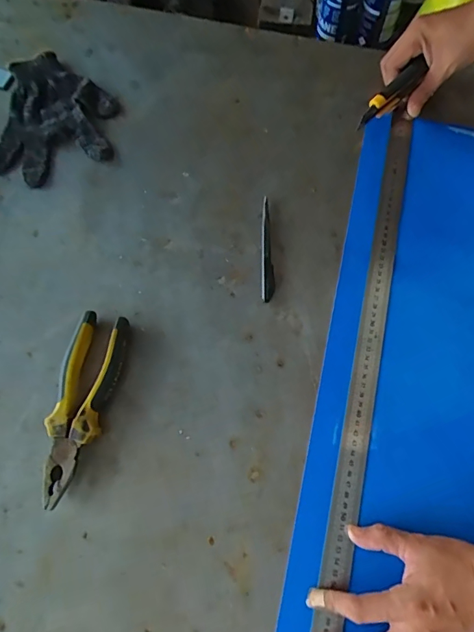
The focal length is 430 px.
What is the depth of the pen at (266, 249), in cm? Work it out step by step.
Edges: (267, 197), (267, 302)
Actual size across the line of sight ≈ 12.2 cm
Size in the image = 302 − 197 = 105 px
Distance from the camera = focal length × actual size / size in the image = 430 × 12.2 / 105 = 50.0 cm
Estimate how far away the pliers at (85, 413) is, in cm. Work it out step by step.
Edges: (117, 318), (52, 510)
Actual size across the line of sight ≈ 20.6 cm
Size in the image = √((117 − 52)² + (510 − 318)²) = 203 px
Distance from the camera = focal length × actual size / size in the image = 430 × 20.6 / 203 = 43.6 cm
